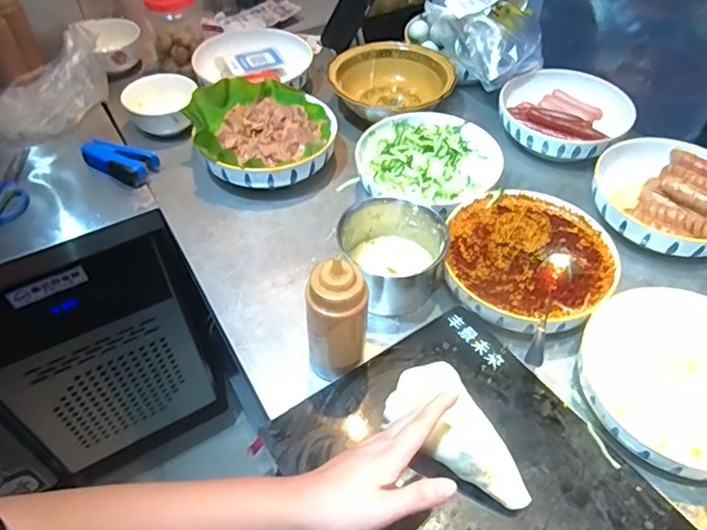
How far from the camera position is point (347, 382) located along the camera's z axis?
2.089 feet

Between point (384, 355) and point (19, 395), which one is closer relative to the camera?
point (384, 355)

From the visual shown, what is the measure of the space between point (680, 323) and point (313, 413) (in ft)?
1.458

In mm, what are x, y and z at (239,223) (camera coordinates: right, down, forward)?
(-175, -64, 850)

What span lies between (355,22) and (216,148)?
436mm

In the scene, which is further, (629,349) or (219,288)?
(219,288)

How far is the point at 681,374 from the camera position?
60.7cm

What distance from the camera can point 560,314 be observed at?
65.6 cm

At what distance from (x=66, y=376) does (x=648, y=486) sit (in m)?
0.936

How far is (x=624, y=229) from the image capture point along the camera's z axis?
0.776 meters

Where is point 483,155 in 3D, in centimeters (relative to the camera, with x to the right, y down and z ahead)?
(21.4, -18.0, 90.2)

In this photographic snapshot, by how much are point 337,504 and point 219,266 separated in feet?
1.497

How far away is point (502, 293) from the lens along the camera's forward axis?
68.7 centimetres

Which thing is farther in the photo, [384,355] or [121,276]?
[121,276]

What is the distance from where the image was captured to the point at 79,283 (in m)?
0.885

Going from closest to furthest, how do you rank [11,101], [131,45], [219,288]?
[219,288] < [11,101] < [131,45]

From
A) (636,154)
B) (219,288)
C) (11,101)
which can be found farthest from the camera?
(11,101)

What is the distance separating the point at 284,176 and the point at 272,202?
0.239 feet

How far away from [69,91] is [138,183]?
0.226 meters

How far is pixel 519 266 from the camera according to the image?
716 millimetres

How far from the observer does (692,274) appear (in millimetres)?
771

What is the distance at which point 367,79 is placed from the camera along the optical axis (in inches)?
42.16

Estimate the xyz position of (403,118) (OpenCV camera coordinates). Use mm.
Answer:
(86, -250, 939)
